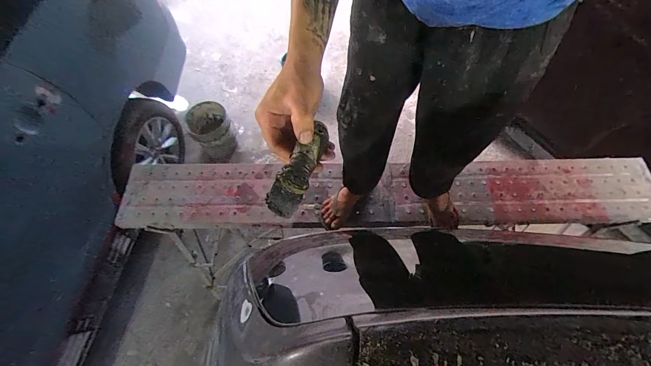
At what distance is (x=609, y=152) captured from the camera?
1.970 meters

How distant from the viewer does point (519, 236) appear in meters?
1.141

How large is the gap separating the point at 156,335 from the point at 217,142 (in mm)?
1223

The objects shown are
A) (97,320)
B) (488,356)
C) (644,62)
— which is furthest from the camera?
(644,62)

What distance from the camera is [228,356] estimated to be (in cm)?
35.4

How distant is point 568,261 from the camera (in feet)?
4.158

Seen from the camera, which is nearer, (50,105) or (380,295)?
(380,295)

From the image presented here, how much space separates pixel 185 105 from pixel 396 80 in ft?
7.593

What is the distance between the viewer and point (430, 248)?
1094 millimetres

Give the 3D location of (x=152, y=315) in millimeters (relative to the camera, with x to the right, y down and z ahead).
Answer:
(-962, 733, 1751)

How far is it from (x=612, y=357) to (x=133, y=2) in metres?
2.389

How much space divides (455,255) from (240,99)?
2117 millimetres

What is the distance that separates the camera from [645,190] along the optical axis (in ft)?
3.876

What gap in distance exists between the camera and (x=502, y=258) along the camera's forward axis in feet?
3.730

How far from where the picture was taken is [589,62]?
2000 millimetres

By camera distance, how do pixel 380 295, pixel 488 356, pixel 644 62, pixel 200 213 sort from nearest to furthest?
1. pixel 488 356
2. pixel 380 295
3. pixel 200 213
4. pixel 644 62

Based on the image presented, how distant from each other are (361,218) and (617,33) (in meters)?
2.036

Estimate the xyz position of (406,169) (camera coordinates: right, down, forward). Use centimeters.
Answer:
(31.7, -5.2, 123.3)

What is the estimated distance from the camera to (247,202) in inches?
46.50

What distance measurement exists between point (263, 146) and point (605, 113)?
90.20 inches

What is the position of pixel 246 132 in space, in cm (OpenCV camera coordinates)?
(-61.0, -38.8, 242.9)

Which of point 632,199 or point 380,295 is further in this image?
point 632,199

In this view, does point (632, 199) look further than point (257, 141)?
No
